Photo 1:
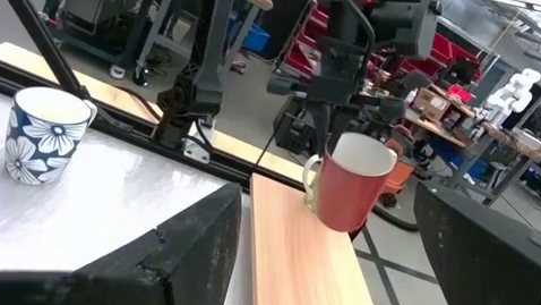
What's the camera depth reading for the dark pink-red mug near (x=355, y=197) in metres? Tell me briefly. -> Close to 0.50m.
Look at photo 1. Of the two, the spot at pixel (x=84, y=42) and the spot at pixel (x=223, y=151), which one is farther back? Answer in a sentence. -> My answer is the spot at pixel (x=84, y=42).
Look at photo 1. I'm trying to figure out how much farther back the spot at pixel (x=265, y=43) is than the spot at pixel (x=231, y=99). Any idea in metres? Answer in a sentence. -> It's 0.60m deeper.
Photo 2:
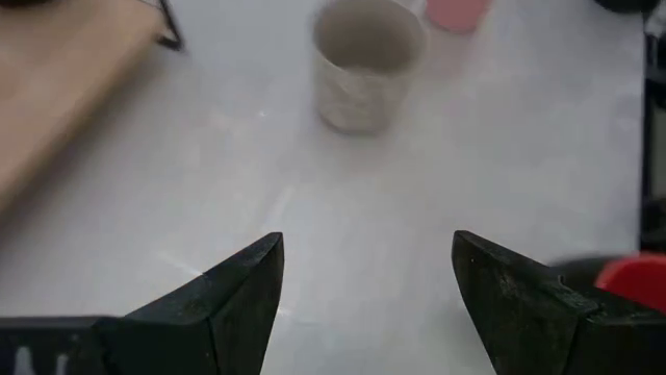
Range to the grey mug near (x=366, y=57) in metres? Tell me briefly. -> About 0.36m.
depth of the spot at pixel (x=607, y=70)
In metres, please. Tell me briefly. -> Close to 0.43m.
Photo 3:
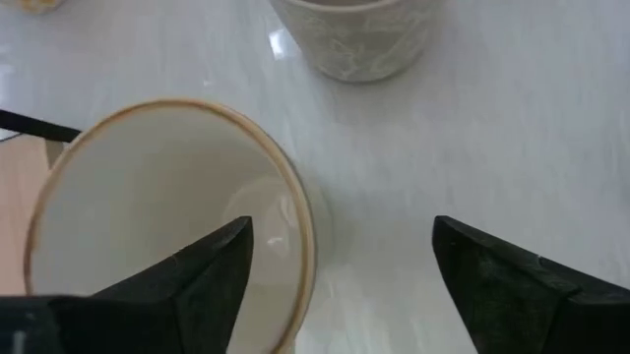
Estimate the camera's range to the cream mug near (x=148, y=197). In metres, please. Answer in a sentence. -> The depth is 0.14m.
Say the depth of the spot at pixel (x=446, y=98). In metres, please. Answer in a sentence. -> It's about 0.20m away.
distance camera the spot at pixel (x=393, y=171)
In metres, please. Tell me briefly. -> Roughly 0.20m.
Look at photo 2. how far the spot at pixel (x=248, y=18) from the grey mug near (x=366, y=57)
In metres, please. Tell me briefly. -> Approximately 0.16m.
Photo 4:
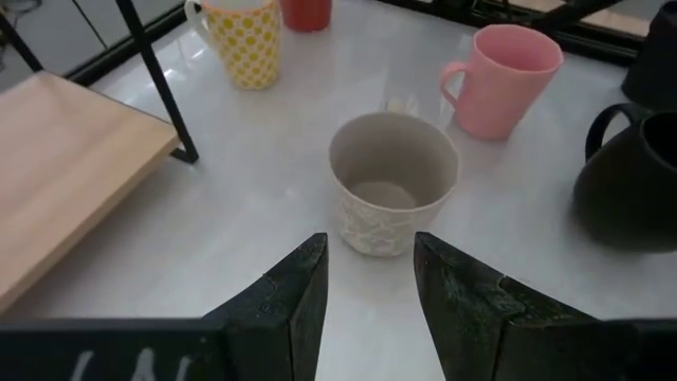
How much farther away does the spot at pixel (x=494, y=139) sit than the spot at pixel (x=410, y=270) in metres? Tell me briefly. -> Roughly 0.10m farther from the camera.
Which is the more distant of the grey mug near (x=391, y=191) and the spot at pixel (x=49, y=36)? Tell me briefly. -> The spot at pixel (x=49, y=36).
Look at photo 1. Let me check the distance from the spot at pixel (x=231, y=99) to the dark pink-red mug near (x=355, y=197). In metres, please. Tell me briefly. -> Estimated: 2.90m.
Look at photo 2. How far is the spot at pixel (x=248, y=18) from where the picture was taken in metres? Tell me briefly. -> About 0.40m from the camera.
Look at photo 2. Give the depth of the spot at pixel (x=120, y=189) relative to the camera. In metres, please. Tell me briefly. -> Maybe 0.30m.
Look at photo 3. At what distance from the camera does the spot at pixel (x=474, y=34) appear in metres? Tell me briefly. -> About 0.20m from the camera.
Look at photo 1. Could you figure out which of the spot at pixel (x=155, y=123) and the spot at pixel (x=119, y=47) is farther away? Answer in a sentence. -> The spot at pixel (x=119, y=47) sits farther back.
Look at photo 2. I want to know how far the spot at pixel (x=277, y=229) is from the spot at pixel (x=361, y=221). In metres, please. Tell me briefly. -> Somewhere around 0.08m.
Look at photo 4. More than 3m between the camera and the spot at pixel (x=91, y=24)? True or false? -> False.
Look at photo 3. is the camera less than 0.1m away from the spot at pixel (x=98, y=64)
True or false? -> False.
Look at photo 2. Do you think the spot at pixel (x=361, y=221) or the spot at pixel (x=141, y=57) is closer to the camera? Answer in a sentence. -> The spot at pixel (x=361, y=221) is closer to the camera.
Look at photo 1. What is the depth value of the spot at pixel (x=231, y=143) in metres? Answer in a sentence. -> Its depth is about 0.82m.
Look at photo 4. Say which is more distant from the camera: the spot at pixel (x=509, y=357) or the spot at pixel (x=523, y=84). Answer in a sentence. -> That would be the spot at pixel (x=523, y=84).
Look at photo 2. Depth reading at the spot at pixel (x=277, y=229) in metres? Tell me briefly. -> Roughly 0.30m.
